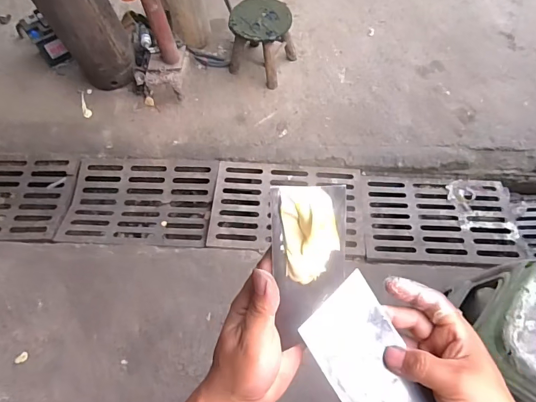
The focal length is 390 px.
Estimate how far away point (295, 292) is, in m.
0.303
